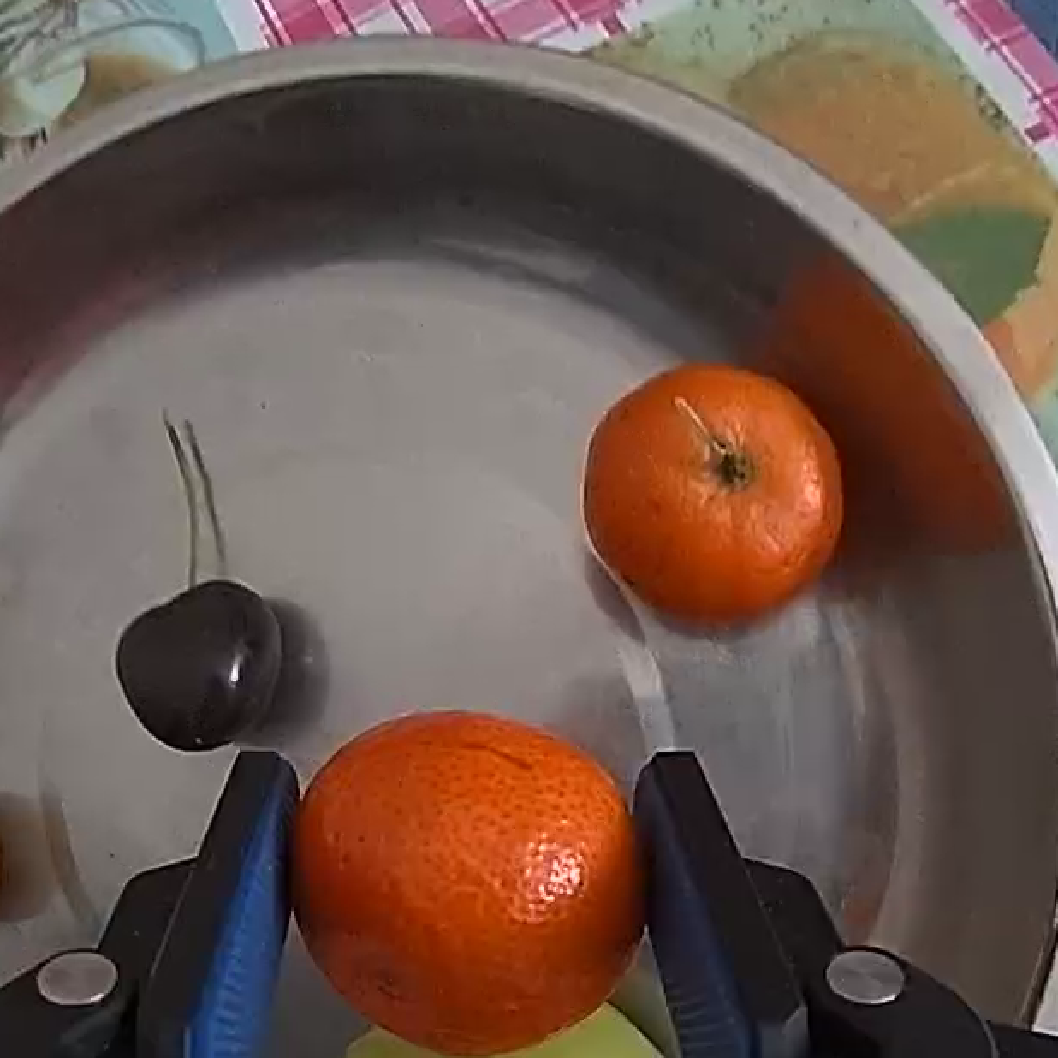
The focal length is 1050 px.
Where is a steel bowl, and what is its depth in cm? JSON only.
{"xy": [389, 274], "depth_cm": 18.5}
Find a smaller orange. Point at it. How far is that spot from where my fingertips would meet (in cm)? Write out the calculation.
Where the fingertips would meet: pixel (464, 802), depth ≈ 12.9 cm
Smaller orange: pixel (713, 475), depth ≈ 13.8 cm
Ahead = object depth - fingertip depth = 13.8 - 12.9 = 0.9 cm
Right of the fingertips ≈ 3.3 cm
Down from the fingertips ≈ -4.2 cm
Total distance = √(ahead² + right² + down²) = √(0.9² + 3.3² + (-4.2)²) = 5.4 cm
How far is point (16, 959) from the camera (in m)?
0.179
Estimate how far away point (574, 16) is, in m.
0.193
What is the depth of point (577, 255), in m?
0.172
